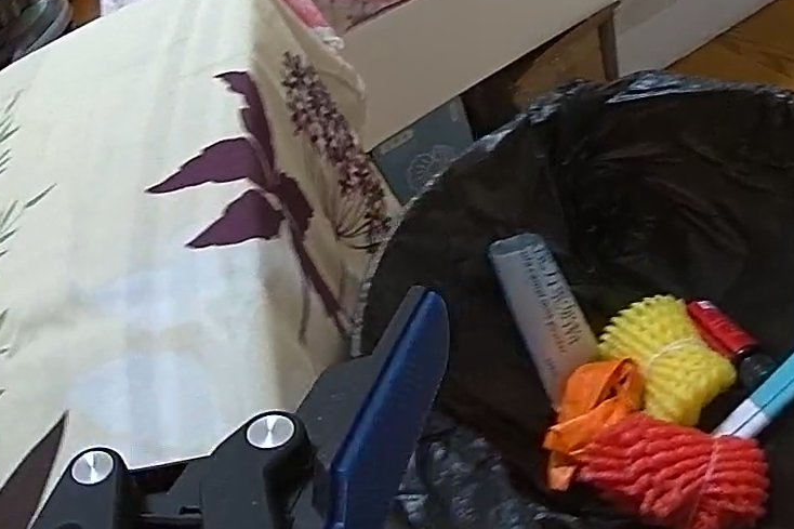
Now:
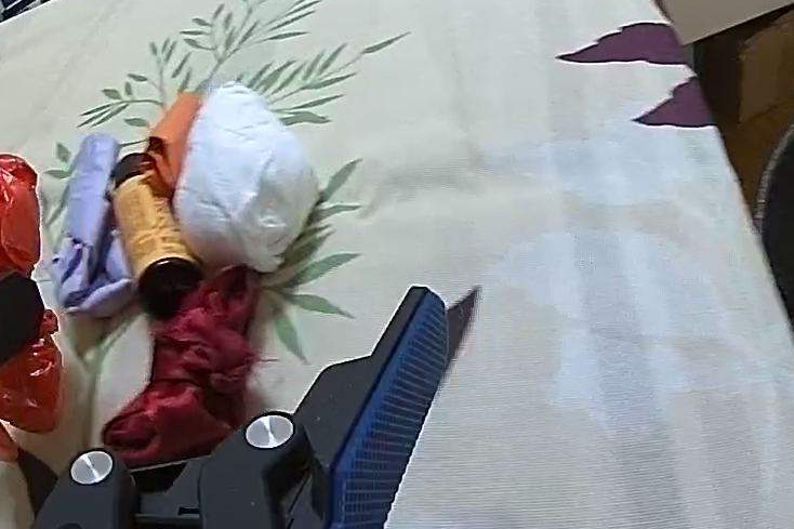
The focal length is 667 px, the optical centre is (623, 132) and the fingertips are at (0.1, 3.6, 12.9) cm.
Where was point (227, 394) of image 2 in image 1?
out of view
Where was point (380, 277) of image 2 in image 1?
[15, 408]
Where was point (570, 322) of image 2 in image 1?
[117, 438]
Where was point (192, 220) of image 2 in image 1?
out of view
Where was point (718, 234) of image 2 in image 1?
[229, 348]
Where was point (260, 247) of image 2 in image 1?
out of view
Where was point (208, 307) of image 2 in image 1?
out of view
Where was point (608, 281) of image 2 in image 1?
[146, 400]
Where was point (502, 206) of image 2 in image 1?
[85, 340]
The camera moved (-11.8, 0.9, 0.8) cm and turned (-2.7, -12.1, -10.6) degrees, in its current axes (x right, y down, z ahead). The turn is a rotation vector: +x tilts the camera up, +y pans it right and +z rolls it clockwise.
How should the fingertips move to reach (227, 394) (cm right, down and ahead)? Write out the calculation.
In image 1: out of view, so can't triangulate
Depth by eye ≈ 13.3 cm
Right of the camera ≈ -9.7 cm
Down from the camera ≈ 6.4 cm
Offset = (right, down, depth) − fingertips = (-9.7, 6.4, 13.3) − (0.1, 3.6, 12.9) = (-9.8, 2.8, 0.4) cm
Would closing now pinch that exact spot? no
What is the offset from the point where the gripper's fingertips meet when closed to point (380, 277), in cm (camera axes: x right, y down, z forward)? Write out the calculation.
In image 1: (15, 408)
Lens distortion: too large to triangulate
Depth by eye ≈ 17.5 cm
Right of the camera ≈ -6.8 cm
Down from the camera ≈ 4.1 cm
Offset = (right, down, depth) − fingertips = (-6.8, 4.1, 17.5) − (0.1, 3.6, 12.9) = (-6.9, 0.5, 4.6) cm
Would closing now pinch that exact spot? no
